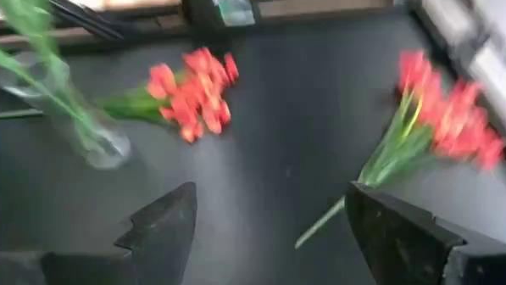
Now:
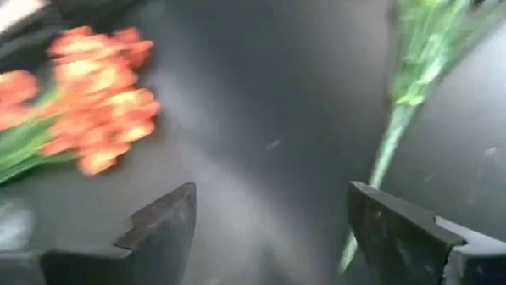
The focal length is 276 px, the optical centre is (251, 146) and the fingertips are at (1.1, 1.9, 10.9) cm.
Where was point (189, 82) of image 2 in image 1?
[252, 110]
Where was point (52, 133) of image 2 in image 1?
[169, 102]
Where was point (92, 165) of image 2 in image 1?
[182, 135]
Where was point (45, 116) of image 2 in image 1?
[171, 92]
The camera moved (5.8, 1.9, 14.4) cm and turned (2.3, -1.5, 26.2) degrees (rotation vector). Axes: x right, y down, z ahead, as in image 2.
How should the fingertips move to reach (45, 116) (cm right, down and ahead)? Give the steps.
In image 1: (171, 92)
Lens distortion: small
Without the rotation = (171, 92) rotated by (-2.3, 1.5, -26.2) degrees = (166, 142)
Parallax in x = 166 - 45 = 121 px
Pixels from centre = 166 - 251 = -85 px
Depth = (focal length * move right - pixels from centre * move ahead) / parallax = (276 * 5.8 - (-85) * 14.4) / 121 = (1600.8 - (-1224)) / 121 = 2824.8 / 121 = 23.3 cm
Right of the camera ≈ -17.7 cm
Down from the camera ≈ -2.6 cm
Offset = (right, down, depth) - fingertips = (-17.7, -2.6, 23.3) - (1.1, 1.9, 10.9) = (-18.8, -4.5, 12.4) cm
Between the fingers? no
